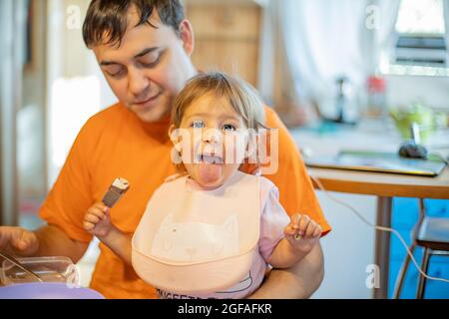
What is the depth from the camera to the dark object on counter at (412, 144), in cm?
151.3
